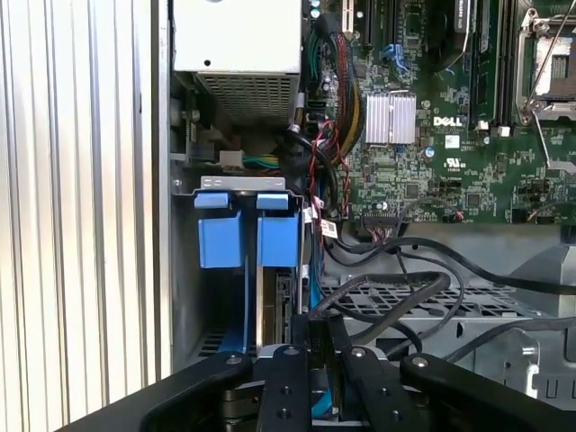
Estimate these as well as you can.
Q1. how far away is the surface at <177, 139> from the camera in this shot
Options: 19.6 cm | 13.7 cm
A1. 19.6 cm

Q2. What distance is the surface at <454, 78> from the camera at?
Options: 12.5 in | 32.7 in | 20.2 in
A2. 12.5 in

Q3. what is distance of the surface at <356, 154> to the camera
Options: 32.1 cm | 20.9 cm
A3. 32.1 cm

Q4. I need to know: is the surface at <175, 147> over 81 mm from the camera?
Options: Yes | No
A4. Yes

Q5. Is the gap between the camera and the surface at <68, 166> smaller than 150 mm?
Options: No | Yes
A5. No

